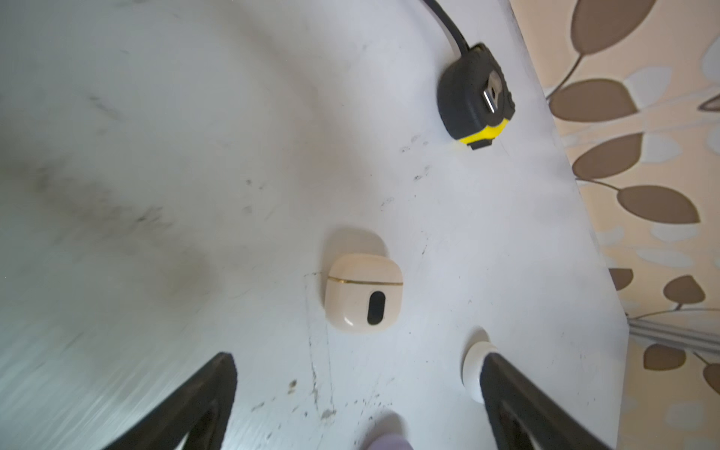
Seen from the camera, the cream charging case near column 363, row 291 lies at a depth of 14.6 centimeters.
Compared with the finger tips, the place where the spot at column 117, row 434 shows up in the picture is lower.
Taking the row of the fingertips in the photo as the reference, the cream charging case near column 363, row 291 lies above it.
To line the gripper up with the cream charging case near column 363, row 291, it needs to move 0.3 centimeters to the right.
